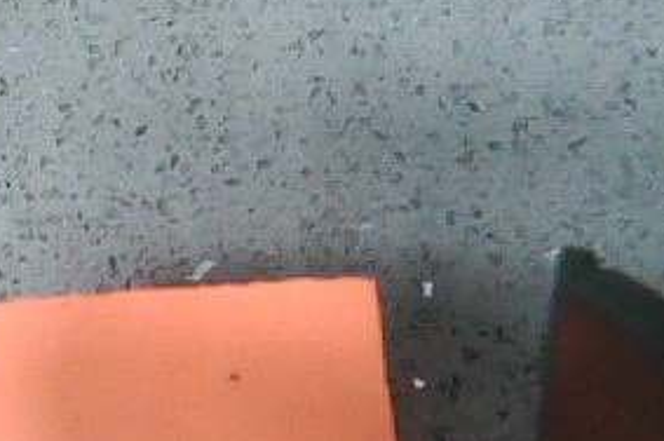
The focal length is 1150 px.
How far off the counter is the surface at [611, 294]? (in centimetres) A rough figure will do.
12 cm

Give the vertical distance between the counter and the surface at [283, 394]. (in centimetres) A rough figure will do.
6 cm

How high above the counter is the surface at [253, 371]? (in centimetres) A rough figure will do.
6 cm

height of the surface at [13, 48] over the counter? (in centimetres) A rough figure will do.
0 cm

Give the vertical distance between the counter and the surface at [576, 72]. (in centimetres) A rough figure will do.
0 cm

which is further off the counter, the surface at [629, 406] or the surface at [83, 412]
the surface at [629, 406]

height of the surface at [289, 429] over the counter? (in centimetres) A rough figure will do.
6 cm

